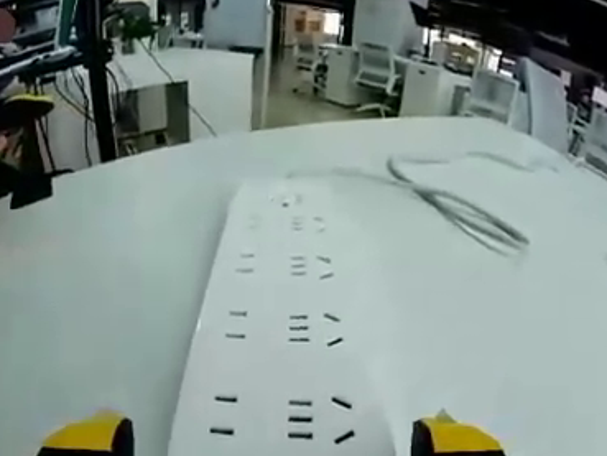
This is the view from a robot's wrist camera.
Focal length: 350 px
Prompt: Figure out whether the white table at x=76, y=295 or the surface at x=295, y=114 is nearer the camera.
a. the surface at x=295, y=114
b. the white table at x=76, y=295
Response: b

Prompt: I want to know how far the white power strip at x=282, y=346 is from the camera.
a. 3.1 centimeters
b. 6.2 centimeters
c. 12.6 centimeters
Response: c

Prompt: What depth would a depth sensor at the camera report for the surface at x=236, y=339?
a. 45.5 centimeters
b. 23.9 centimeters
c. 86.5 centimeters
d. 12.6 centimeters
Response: d

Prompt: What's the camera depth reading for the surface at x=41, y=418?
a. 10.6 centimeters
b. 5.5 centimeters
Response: a

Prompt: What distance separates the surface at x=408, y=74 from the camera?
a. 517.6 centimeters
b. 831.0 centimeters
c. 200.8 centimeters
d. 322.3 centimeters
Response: d

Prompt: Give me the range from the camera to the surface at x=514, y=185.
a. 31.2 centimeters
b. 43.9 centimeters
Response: b

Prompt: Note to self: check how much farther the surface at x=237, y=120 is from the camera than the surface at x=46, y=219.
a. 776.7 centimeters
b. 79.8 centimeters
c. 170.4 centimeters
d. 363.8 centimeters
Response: c

